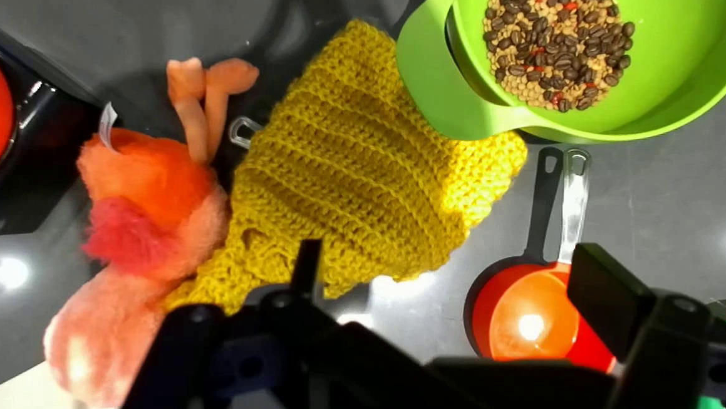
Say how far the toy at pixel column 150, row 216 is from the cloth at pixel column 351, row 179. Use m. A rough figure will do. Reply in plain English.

~0.12 m

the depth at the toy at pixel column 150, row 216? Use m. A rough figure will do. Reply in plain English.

That's 0.28 m.

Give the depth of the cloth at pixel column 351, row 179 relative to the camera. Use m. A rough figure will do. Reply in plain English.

Estimated at 0.29 m.

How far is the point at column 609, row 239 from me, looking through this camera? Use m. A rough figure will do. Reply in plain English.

0.36 m from the camera.

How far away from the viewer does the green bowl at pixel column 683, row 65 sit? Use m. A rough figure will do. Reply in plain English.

That's 0.32 m.

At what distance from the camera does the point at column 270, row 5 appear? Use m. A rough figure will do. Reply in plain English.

0.35 m.

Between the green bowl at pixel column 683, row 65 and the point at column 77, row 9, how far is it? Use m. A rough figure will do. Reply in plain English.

It's about 0.44 m.

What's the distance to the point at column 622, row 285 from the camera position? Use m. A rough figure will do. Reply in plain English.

Roughly 0.13 m.

